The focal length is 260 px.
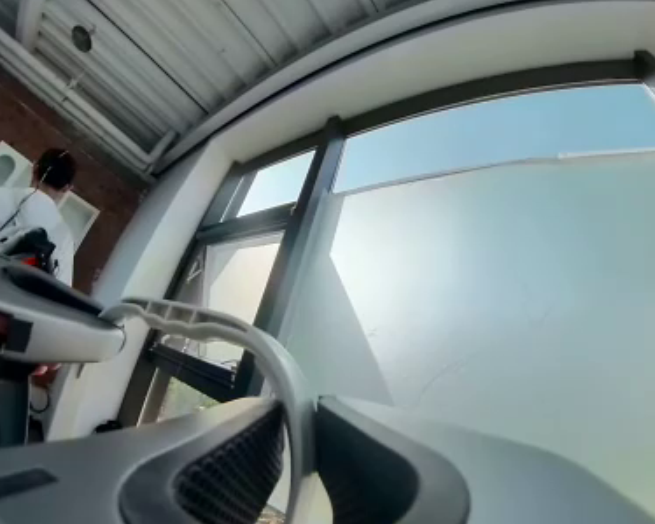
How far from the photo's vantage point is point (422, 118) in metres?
1.227

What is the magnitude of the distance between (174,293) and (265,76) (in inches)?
57.80

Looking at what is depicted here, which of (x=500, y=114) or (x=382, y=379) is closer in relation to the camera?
(x=382, y=379)

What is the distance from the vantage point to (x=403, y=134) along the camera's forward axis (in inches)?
48.66

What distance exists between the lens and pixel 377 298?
86.0 cm

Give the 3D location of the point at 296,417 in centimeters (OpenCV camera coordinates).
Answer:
(-1.1, 6.1, 9.3)

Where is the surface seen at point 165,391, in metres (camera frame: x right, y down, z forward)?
(-0.920, 0.744, 1.254)

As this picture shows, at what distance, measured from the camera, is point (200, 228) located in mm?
1653

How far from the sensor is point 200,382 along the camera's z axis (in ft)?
3.168

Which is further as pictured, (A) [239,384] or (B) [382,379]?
(A) [239,384]

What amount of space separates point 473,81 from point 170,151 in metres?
2.346

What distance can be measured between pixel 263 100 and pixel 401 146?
37.68 inches

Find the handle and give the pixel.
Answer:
[239,335]

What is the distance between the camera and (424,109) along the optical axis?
1200 millimetres

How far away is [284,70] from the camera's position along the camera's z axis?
4.349 feet

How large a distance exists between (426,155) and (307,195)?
0.553 meters

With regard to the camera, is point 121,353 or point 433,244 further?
point 121,353

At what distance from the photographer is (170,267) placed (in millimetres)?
1481
